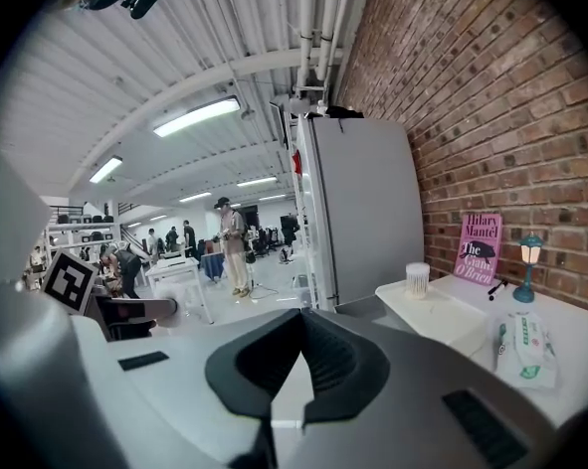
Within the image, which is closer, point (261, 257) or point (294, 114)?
point (294, 114)

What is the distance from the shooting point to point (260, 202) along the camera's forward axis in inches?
150.35

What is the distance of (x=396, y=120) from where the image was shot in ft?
2.197

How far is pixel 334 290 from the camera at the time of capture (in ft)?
2.054

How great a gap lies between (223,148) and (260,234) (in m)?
2.205

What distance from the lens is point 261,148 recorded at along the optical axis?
3000 mm

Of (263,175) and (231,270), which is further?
(263,175)

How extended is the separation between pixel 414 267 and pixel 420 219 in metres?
0.484

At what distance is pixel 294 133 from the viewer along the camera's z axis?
1144 mm

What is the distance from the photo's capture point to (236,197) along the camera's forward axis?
368.8cm

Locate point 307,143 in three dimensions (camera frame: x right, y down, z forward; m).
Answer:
(0.057, -0.386, 0.579)

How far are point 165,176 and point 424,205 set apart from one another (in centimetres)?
459.5

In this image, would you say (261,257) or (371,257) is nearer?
(371,257)

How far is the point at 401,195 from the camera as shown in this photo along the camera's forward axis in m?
0.591

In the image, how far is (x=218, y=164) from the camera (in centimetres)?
320.3

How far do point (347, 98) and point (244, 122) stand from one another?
5.769ft

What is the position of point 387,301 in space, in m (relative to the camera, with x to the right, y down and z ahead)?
(0.219, 0.159, 0.300)

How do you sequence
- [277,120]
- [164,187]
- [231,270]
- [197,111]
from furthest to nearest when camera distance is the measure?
[164,187]
[231,270]
[277,120]
[197,111]

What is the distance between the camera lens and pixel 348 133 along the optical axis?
57.6 centimetres

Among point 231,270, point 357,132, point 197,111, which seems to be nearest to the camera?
point 357,132

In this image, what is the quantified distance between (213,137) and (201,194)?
6.153ft

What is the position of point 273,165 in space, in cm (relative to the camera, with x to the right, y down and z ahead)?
(-53.9, -176.1, 362.2)

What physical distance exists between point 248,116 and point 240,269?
2.232m
